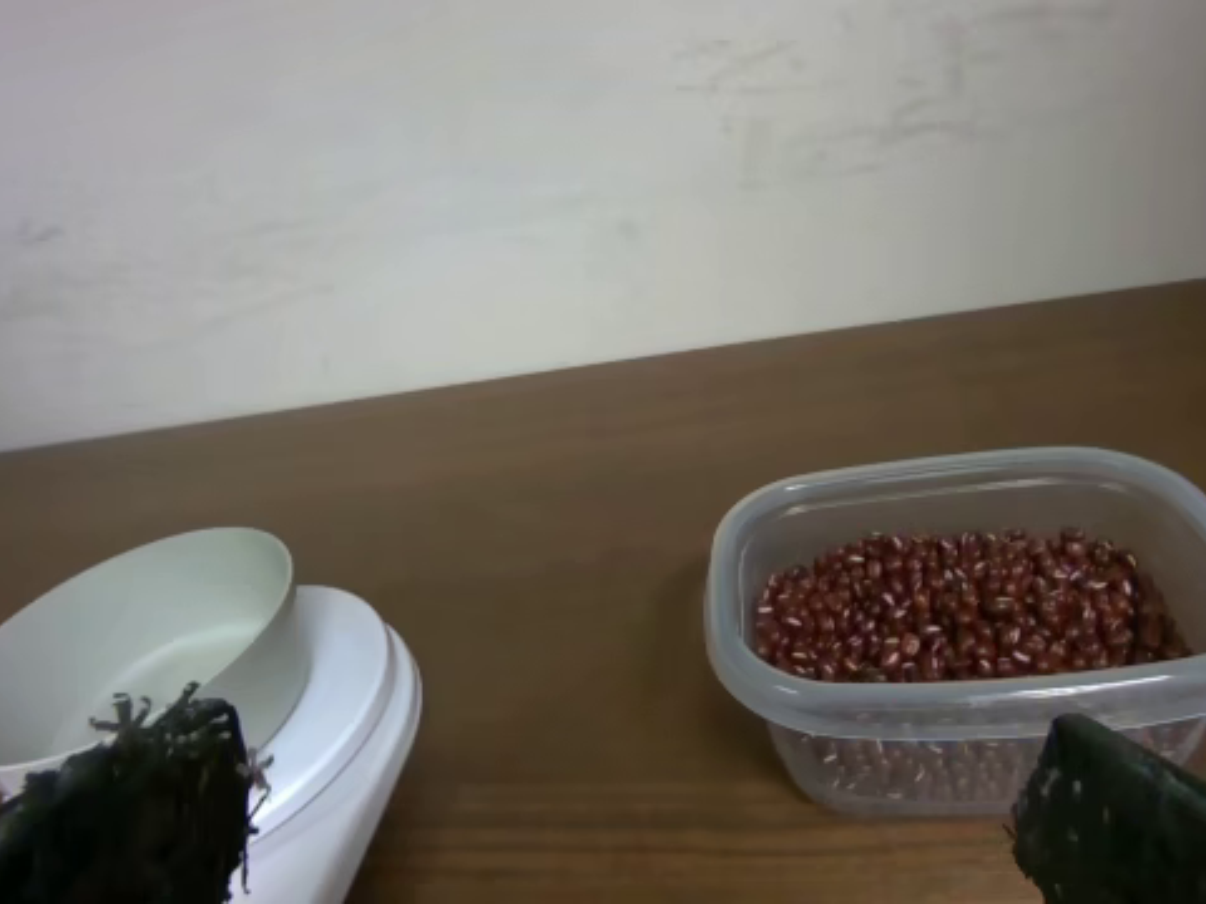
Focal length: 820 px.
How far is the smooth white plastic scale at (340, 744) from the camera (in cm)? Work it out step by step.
True size ~ 4.6 cm
Edges: (272, 741), (399, 769)
Apparent size = sqrt((399 - 272)**2 + (769 - 741)**2) = 130 px
Distance = focal length * true size / apparent size = 820 * 4.6 / 130 = 29.0 cm
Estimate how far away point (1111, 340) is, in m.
0.516
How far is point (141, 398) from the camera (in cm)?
68.3
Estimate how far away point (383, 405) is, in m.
0.645
